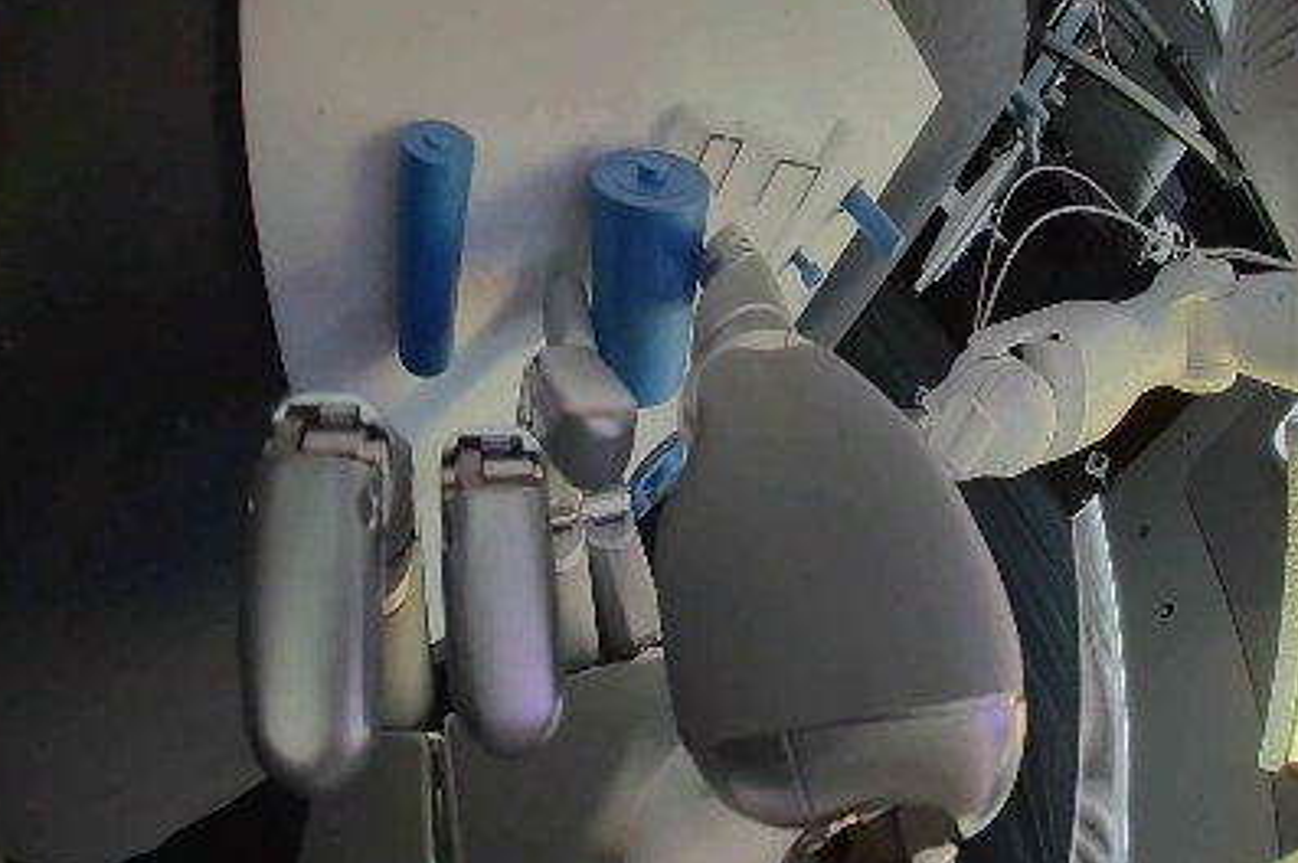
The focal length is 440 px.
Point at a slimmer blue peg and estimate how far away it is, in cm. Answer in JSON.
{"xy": [433, 236], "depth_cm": 7.8}
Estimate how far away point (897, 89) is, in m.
0.214
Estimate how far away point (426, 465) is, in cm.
14.9
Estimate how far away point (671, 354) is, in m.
0.132
